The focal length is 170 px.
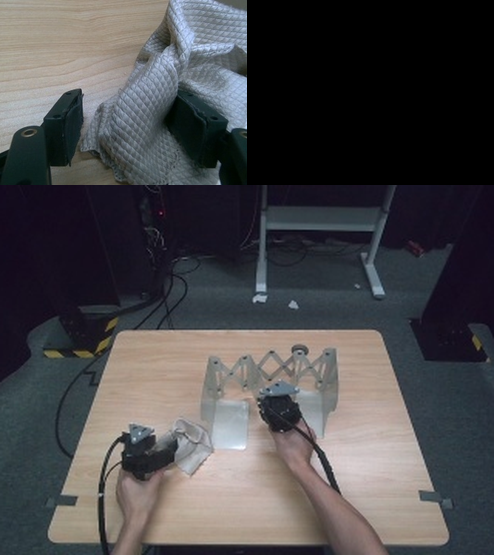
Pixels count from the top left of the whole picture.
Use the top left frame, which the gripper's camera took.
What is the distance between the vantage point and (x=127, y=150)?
0.076 metres

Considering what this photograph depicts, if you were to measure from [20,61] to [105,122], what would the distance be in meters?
0.088

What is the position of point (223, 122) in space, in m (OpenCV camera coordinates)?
(0.040, 0.012, 0.069)

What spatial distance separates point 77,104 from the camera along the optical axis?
0.269 feet

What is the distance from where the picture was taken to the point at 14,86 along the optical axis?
0.111m

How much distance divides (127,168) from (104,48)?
10.0cm

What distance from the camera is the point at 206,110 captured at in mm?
77

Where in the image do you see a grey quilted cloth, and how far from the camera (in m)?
(194, 62), 0.099 m

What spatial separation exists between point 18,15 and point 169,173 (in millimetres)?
177

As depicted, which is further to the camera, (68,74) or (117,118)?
(68,74)

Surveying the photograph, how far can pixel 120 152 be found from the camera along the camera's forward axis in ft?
0.247

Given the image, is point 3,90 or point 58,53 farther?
point 58,53

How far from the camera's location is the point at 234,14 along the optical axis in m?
0.095

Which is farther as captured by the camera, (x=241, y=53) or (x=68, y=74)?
(x=68, y=74)

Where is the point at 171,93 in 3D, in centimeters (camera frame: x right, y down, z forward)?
(2.4, 0.1, 8.6)

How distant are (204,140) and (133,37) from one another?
113 mm

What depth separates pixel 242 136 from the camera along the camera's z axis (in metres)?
0.064

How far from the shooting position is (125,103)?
7.6cm
